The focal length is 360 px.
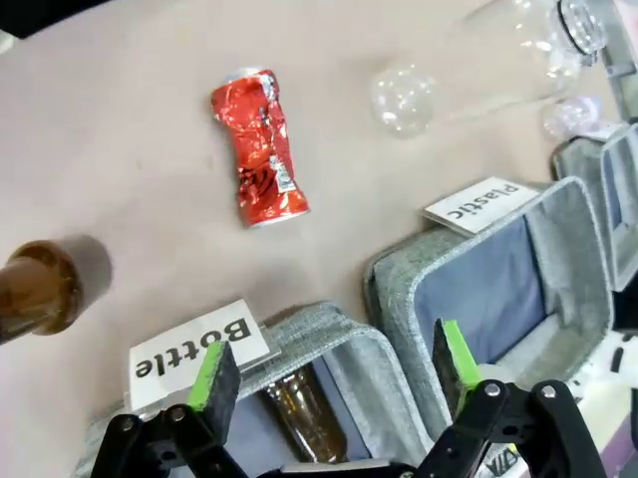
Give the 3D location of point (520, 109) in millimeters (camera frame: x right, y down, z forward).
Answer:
(283, -190, 429)

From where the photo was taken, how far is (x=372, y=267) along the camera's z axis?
0.344 metres

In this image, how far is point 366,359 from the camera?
0.291m

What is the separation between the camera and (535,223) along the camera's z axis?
0.419 meters

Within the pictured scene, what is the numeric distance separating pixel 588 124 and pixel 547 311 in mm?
302

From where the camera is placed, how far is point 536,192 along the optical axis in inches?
12.85

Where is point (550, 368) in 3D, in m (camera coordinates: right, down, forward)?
(0.287, 0.155, 0.366)

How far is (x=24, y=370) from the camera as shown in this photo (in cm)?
23.3

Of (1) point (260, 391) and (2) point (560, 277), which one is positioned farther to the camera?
(2) point (560, 277)

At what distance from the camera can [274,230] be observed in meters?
0.314

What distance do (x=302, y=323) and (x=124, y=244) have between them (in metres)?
0.162

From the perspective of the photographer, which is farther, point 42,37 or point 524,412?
point 42,37

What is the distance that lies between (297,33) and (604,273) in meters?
0.451

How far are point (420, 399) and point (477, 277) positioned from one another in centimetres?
17.2

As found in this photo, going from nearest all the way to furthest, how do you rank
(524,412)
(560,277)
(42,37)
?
(524,412), (42,37), (560,277)

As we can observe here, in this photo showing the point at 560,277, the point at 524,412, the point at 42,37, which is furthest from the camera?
the point at 560,277

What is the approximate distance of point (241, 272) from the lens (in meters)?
0.305

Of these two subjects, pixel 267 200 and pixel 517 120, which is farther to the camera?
pixel 517 120

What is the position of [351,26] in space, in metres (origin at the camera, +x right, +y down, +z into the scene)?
(0.034, -0.232, 0.335)

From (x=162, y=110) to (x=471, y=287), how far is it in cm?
37.0

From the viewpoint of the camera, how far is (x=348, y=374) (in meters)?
0.333

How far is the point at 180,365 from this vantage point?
241mm

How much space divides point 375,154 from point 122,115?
240 mm
